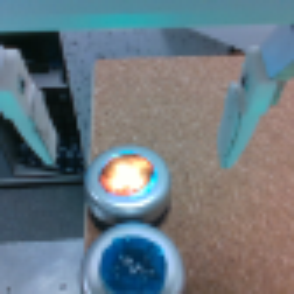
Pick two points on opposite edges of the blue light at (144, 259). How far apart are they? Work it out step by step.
Physical span ≈ 6.0 cm
Opposite edges: (85, 259), (180, 259)
Span in pixels = 180 - 85 = 95 px
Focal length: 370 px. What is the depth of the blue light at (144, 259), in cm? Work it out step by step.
Distance = focal length * physical span / span in pixels = 370 * 6.0 / 95 = 23.4 cm
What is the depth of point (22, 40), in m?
1.634
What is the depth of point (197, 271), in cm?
27.3
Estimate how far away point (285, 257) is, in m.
0.281
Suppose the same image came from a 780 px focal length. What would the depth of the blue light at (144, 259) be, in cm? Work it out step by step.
Distance = focal length * physical span / span in pixels = 780 * 6.0 / 95 = 49.3 cm
